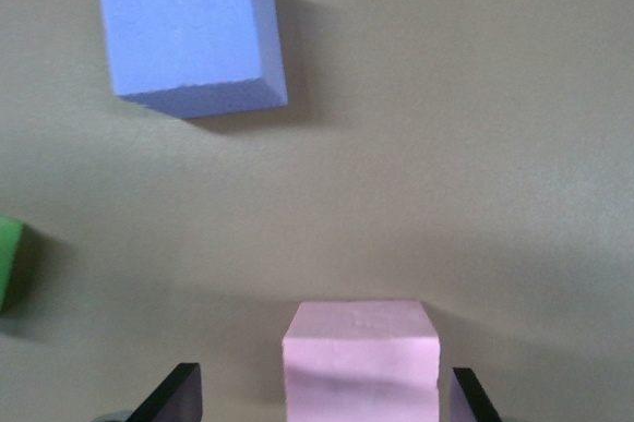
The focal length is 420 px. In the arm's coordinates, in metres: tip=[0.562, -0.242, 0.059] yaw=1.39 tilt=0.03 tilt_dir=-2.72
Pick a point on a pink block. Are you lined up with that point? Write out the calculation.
Pink block: at (362, 385)
Going straight down, the gripper lands at: (326, 385)
Gap right in the image ≈ 0.014 m
Gap up in the image ≈ 0.000 m
Image right, in the arm's axes = (cos(yaw), sin(yaw)) = (cos(1.39), sin(1.39)) = (0.180, 0.984)
Image up, in the arm's axes = (-sin(yaw), cos(yaw)) = (-0.984, 0.180)
Move = gap right · image right + gap up · image up = 0.014 · (0.180, 0.984) + 0.000 · (-0.984, 0.180) = (0.003, 0.014) m
Target = tip + move = (0.562, -0.242) + (0.003, 0.014) = (0.565, -0.228) m
Length of the move = √(0.003² + 0.014²) = 0.014 m
Lined up (within 0.02 m)? 0.014 < 0.02, so yes
